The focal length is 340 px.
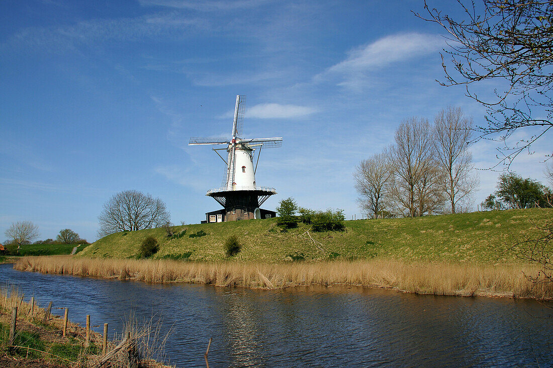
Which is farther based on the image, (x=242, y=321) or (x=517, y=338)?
(x=242, y=321)

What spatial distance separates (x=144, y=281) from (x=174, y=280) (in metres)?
2.37

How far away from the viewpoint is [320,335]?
10547 mm

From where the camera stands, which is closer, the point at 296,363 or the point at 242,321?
the point at 296,363

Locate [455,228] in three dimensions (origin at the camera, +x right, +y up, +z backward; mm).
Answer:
(14335, -3548, -27125)

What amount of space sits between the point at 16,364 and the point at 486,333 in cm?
1170

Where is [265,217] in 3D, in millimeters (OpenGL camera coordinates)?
(-1617, -4964, -50594)

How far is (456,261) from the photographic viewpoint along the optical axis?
21.9m

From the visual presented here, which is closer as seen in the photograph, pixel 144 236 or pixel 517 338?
pixel 517 338

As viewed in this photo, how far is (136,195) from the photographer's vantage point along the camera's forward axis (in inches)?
2392

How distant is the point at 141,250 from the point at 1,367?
33380mm

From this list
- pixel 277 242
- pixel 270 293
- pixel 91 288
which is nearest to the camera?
pixel 270 293

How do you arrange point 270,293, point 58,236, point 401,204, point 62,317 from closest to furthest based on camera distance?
point 62,317 < point 270,293 < point 401,204 < point 58,236

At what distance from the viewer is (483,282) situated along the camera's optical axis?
1551cm

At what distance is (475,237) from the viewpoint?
24.2 m

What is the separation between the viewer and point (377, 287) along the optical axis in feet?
59.7

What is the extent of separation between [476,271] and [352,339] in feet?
31.8

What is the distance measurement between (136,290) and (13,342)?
1342 cm

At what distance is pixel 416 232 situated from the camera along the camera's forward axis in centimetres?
2936

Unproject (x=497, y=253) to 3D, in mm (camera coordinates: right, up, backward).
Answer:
(13711, -4326, -20938)

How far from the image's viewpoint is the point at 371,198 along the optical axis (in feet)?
151

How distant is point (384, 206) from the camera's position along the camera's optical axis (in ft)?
143

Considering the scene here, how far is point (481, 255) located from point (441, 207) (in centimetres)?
1773
